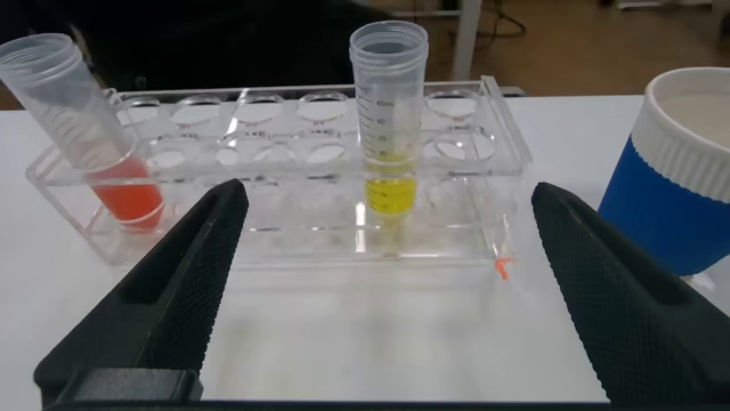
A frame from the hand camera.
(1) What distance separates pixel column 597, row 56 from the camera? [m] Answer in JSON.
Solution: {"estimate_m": 1.848}
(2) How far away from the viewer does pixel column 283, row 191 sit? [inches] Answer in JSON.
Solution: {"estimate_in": 9.7}
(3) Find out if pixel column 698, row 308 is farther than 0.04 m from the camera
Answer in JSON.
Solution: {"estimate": true}
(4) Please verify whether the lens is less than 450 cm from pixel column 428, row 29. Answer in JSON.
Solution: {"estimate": true}
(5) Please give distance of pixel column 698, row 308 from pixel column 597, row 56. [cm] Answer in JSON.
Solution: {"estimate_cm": 223.2}
